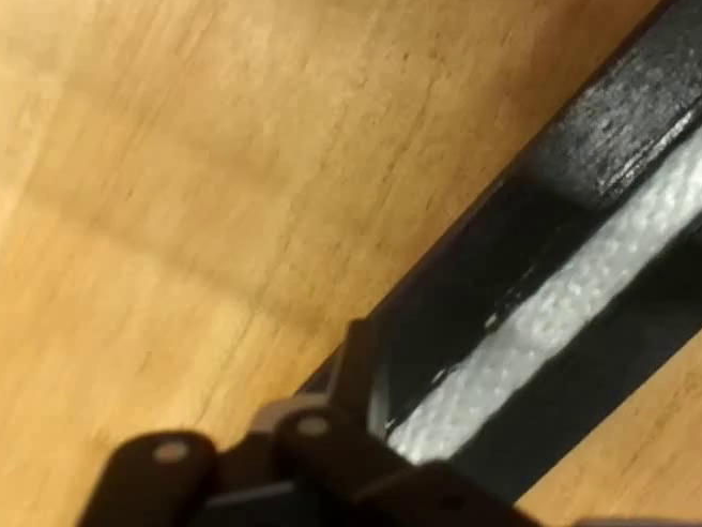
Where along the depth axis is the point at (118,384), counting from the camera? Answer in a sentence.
From where the picture was taken, the point at (118,384) is about 29.6 cm away.
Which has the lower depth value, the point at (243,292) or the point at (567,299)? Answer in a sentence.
Looking at the point at (243,292) and the point at (567,299), the camera sits closer to the point at (567,299).
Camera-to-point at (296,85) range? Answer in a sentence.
The camera sees the point at (296,85) at a depth of 25.7 cm.
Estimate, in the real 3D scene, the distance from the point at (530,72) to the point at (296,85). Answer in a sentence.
Between the point at (530,72) and the point at (296,85), the distance is 7.5 cm.
